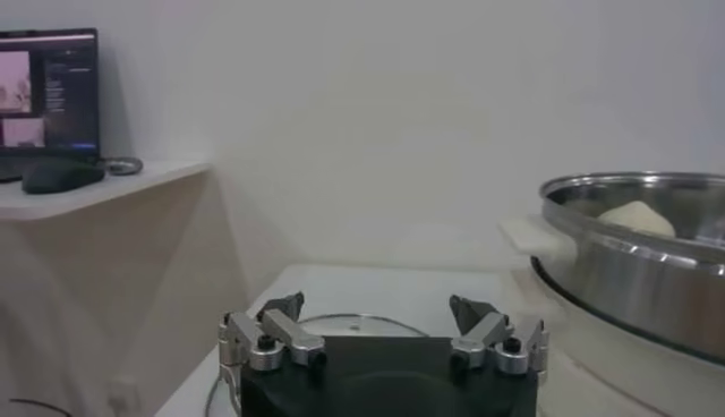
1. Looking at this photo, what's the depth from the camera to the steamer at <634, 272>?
24.6 cm
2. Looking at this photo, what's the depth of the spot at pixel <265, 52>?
68.1 cm
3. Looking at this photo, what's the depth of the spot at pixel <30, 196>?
48.2 cm
